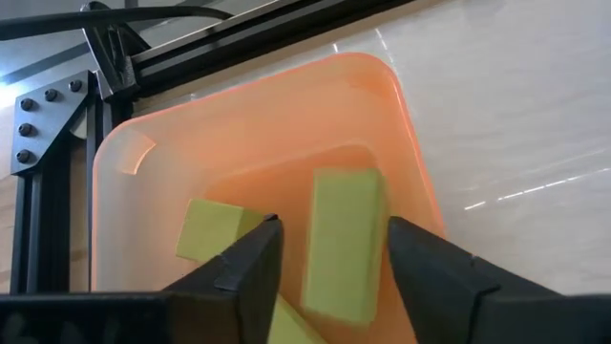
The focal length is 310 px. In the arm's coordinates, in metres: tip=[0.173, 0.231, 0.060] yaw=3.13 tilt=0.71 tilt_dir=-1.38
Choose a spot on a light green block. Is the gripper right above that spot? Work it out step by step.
Light green block: at (343, 243)
Going straight down, the gripper lands at: (339, 233)
Error right in the image ≈ 0.001 m
Error up in the image ≈ -0.003 m
Image right, in the arm's axes = (cos(yaw), sin(yaw)) = (cos(3.13), sin(3.13)) = (-1.000, 0.012)
Image up, in the arm's axes = (-sin(yaw), cos(yaw)) = (-0.012, -1.000)
Move = error right × image right + error up × image up = 0.001 × (-1.000, 0.012) + (-0.003) × (-0.012, -1.000) = (-0.001, 0.003) m
Goal = tip + move = (0.173, 0.231) + (-0.001, 0.003) = (0.172, 0.234) m
Length of the move = √((-0.001)² + 0.003²) = 0.003 m
Lined up (within 0.02 m)? 0.003 < 0.02, so yes
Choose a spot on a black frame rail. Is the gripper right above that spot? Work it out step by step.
Black frame rail: at (57, 115)
Going straight down, the gripper lands at: (339, 233)
Error right in the image ≈ -0.194 m
Error up in the image ≈ 0.093 m
Image right, in the arm's axes = (cos(yaw), sin(yaw)) = (cos(3.13), sin(3.13)) = (-1.000, 0.012)
Image up, in the arm's axes = (-sin(yaw), cos(yaw)) = (-0.012, -1.000)
Move = error right × image right + error up × image up = -0.194 × (-1.000, 0.012) + 0.093 × (-0.012, -1.000) = (0.193, -0.095) m
Goal = tip + move = (0.173, 0.231) + (0.193, -0.095) = (0.366, 0.136) m
Length of the move = √(0.193² + (-0.095)²) = 0.215 m
Lined up (within 0.02 m)? 0.215 ≥ 0.02, so no
